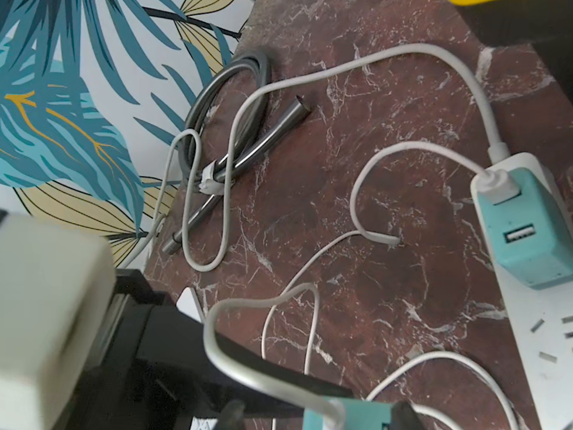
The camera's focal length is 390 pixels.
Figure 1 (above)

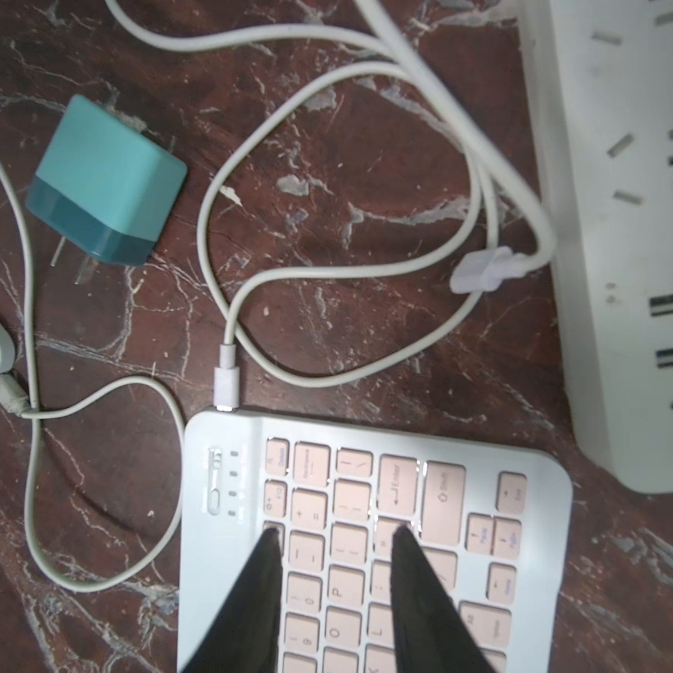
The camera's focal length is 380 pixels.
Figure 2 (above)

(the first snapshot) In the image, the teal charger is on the right.
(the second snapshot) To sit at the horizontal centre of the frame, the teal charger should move right.
